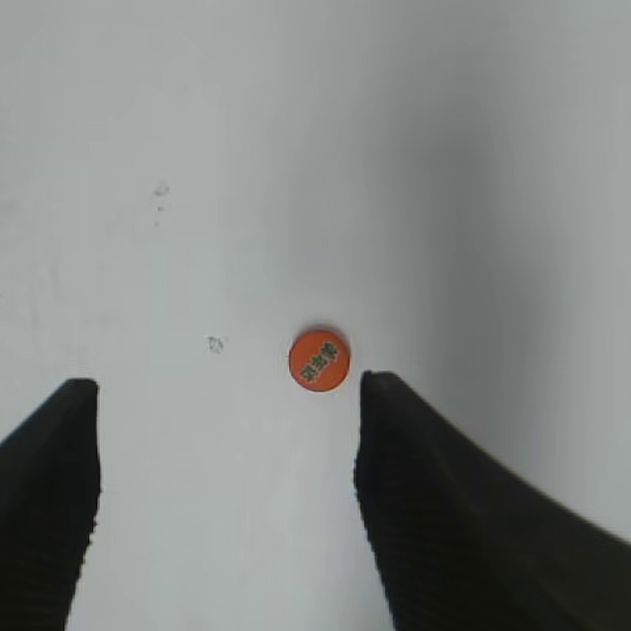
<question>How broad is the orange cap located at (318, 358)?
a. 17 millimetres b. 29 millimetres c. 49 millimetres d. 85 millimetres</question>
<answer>b.</answer>
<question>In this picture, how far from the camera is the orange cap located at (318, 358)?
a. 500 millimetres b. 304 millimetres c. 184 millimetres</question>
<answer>b.</answer>
